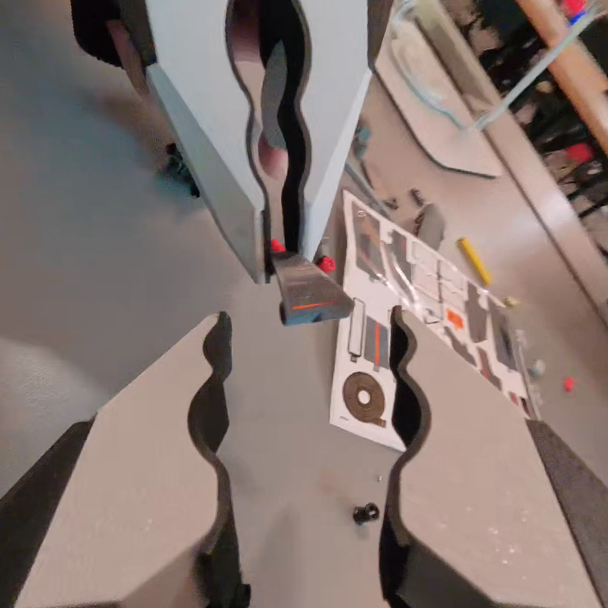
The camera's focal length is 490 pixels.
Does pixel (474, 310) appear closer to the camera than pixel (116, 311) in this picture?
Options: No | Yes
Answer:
No
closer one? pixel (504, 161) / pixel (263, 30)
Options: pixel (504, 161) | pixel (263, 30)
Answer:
pixel (263, 30)
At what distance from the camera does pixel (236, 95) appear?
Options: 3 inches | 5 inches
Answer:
5 inches
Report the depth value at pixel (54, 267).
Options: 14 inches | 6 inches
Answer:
6 inches
